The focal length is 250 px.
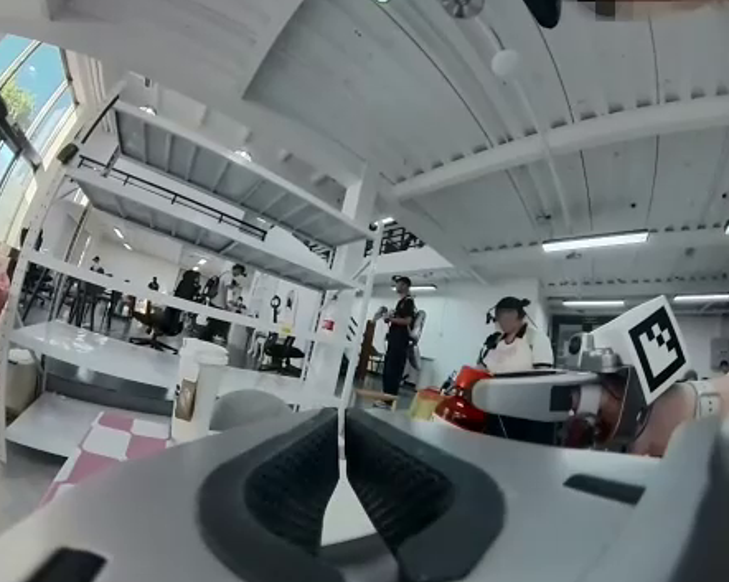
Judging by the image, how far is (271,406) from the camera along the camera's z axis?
2.445 feet

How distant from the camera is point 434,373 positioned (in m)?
5.087

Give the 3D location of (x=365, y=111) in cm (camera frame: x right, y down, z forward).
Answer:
(3.4, -154.1, 186.9)

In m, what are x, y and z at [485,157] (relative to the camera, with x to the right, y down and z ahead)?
(1.104, -1.187, 1.993)

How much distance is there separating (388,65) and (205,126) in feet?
21.150

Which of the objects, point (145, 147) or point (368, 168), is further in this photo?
point (368, 168)

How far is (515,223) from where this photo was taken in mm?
3011

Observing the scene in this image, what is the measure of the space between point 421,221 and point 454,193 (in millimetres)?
595

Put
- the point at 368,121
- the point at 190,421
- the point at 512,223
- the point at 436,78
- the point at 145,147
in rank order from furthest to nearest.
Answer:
the point at 512,223
the point at 368,121
the point at 436,78
the point at 145,147
the point at 190,421

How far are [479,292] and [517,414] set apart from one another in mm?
5219

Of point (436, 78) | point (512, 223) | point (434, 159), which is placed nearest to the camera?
point (436, 78)

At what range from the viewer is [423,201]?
3.046m

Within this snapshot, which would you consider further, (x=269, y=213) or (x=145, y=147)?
(x=269, y=213)

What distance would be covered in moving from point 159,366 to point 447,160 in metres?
2.887

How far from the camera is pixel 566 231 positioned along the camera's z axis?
274.7cm

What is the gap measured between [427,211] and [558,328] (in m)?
5.085

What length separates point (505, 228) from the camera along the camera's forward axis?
317.2 centimetres

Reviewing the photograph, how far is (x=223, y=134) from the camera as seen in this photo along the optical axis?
5.514 m

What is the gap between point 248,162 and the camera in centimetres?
123.2

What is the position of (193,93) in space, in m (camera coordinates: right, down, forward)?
(-1.343, -1.623, 1.419)

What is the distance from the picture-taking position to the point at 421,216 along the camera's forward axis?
10.502ft

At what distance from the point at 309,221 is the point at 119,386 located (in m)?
1.606

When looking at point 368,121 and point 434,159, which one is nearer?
point 368,121
